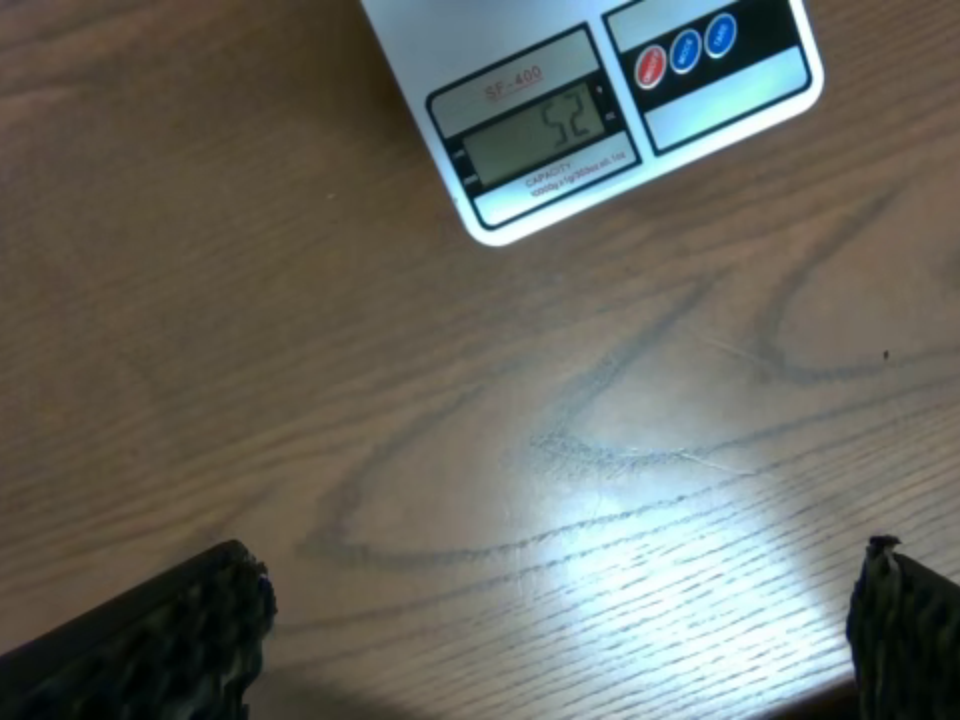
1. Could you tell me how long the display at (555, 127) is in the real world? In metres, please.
0.051 m
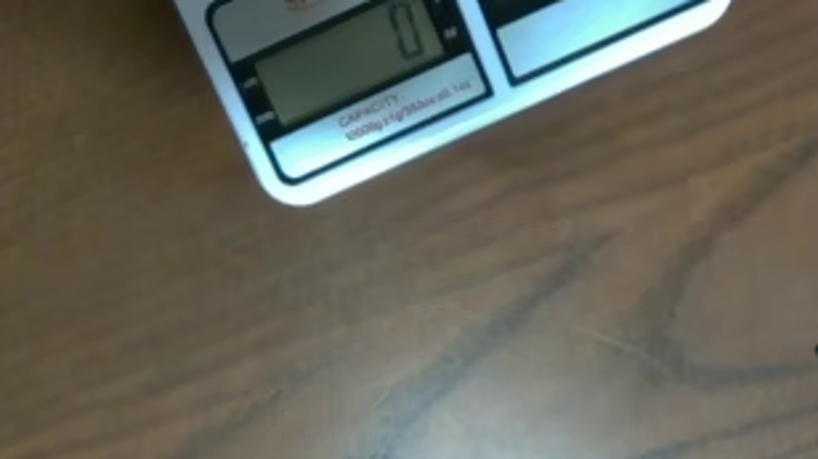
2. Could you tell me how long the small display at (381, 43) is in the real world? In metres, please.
0.052 m
